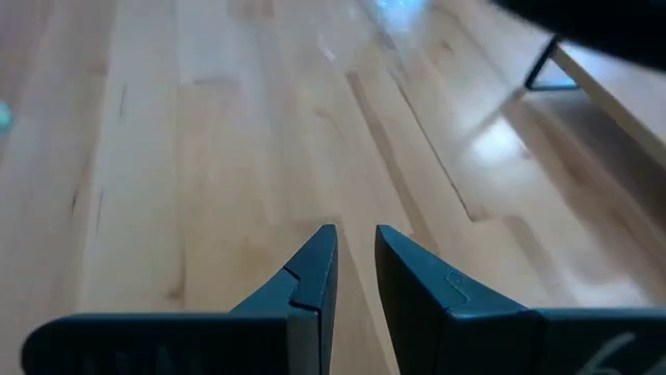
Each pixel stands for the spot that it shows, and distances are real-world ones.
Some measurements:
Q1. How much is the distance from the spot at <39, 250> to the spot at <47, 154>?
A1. 6.1 cm

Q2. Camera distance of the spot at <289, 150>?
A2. 22.8 cm

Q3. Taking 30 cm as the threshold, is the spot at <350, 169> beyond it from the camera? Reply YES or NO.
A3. NO

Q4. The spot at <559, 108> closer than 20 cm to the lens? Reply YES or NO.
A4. NO

